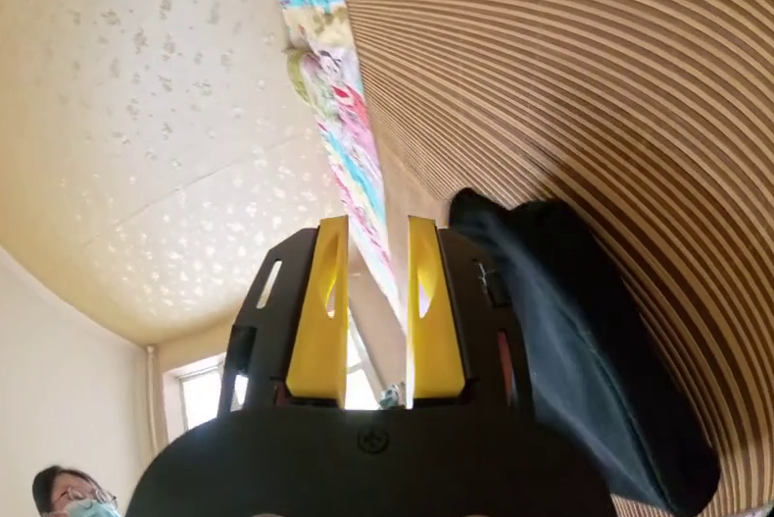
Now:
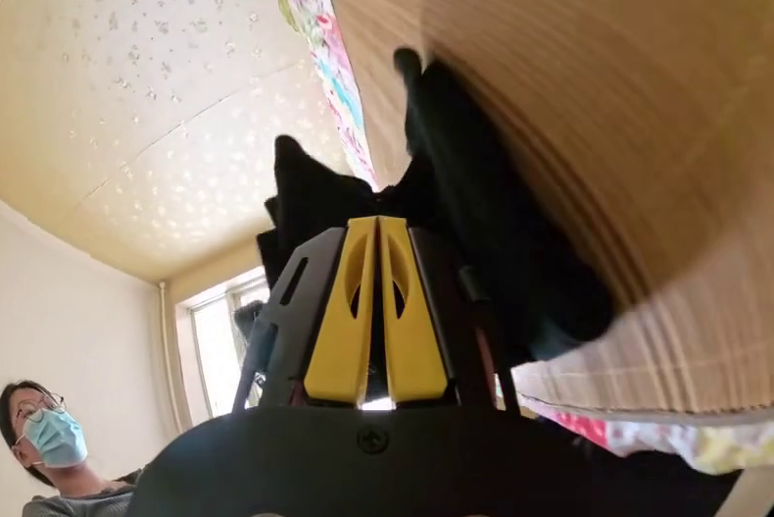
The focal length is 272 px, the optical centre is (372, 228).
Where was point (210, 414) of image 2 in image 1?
hidden
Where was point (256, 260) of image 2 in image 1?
hidden
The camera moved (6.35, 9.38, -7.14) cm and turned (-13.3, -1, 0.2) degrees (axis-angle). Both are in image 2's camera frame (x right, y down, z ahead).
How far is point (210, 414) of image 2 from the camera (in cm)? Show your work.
Match in image 1: hidden, so can't triangulate
Depth by eye ≈ 179.0 cm
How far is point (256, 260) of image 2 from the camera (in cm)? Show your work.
Match in image 1: hidden, so can't triangulate
Depth by eye ≈ 210.8 cm
